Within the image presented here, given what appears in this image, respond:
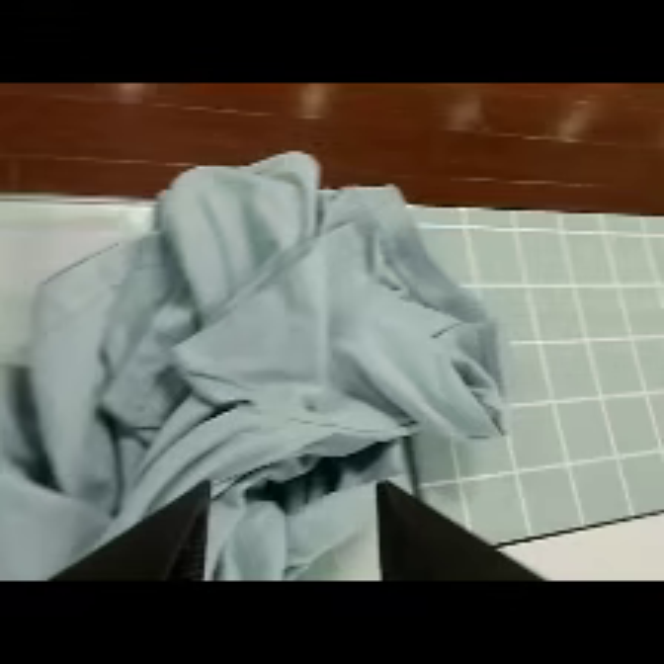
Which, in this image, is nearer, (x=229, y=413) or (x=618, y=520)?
(x=229, y=413)

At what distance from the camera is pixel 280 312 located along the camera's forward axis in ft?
1.341

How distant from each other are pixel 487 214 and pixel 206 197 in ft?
0.842

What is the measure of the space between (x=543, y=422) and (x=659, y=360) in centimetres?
14.8

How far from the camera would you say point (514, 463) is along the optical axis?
1.659ft

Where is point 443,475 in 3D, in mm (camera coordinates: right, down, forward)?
(110, 76, 481)

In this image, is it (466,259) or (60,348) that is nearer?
(60,348)

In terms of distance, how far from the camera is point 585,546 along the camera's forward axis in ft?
1.660

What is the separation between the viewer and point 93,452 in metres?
0.383

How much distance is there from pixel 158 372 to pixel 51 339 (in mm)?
64

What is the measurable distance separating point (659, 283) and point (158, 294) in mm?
461

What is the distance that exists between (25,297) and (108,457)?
110 millimetres

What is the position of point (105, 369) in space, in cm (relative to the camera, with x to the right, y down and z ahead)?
(-10.9, 0.0, 40.5)

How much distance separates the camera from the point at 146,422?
393 millimetres

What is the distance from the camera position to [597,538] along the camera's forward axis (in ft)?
1.681

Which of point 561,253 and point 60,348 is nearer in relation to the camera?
point 60,348

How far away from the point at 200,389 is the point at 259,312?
61 millimetres

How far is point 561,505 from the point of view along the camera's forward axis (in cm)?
51.0

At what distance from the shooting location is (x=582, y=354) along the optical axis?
1.845 ft

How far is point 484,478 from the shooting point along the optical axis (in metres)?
0.493

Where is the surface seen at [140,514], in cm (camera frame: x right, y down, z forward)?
(-7.6, 7.5, 34.8)
